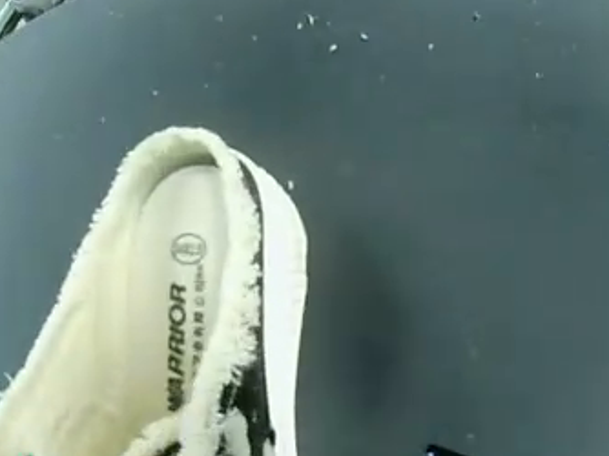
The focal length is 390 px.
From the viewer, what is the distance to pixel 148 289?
13.4 centimetres

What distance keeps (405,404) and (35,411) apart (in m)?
0.129

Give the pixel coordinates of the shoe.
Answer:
(155, 418)

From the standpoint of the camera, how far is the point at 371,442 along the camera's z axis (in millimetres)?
133

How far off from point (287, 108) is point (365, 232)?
0.233 ft

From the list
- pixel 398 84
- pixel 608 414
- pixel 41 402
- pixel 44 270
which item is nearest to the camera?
pixel 41 402

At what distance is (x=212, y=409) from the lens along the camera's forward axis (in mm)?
72

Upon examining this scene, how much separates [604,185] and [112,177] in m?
0.245

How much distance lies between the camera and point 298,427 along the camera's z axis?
0.465 ft

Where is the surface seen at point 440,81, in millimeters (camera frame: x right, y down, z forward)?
(60, -70, 161)

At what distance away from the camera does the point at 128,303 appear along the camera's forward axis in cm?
13.0

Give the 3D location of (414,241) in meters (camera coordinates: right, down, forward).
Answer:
(0.043, 0.004, 0.147)

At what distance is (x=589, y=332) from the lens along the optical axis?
119mm

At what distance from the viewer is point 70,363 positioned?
9.5cm

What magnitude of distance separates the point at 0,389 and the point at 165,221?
0.688 ft

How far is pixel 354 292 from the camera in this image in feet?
0.488

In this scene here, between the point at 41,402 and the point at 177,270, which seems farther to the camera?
the point at 177,270

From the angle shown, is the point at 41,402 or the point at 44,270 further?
the point at 44,270
